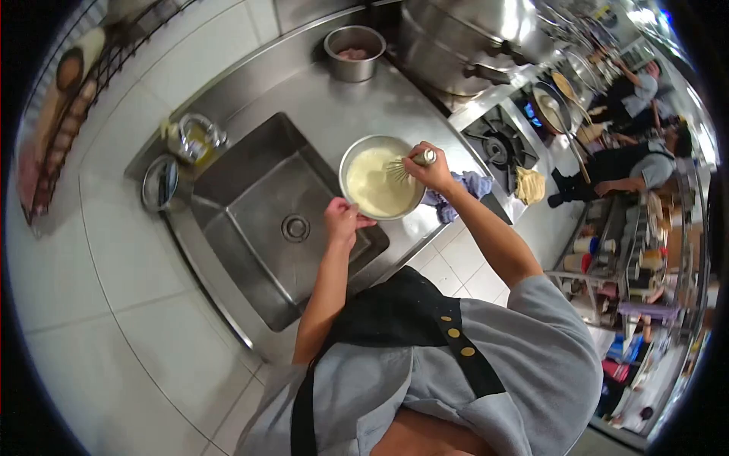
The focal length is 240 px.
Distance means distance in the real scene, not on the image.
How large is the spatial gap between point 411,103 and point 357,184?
12.99 inches

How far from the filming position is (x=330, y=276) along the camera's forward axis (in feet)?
1.420

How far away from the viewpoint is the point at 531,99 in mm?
793

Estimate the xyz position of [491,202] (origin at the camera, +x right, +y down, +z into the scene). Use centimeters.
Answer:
(44.2, -6.8, 74.8)

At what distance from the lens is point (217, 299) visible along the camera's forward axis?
1.712 ft

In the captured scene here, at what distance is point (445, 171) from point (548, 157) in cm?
78.3

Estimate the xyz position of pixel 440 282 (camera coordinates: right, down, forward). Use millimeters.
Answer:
(496, 401, 1475)

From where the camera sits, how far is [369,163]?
1.891 ft

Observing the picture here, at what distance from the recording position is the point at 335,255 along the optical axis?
446mm

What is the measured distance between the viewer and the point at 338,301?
0.423m

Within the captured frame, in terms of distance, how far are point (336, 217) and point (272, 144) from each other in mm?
480

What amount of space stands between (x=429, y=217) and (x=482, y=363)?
0.464m

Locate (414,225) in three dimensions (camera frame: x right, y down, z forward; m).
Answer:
(0.129, 0.009, 0.622)

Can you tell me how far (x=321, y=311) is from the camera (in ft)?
1.299

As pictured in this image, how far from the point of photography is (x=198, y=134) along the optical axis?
479 mm

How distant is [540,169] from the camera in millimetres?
836

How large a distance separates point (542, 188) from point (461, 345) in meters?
0.851
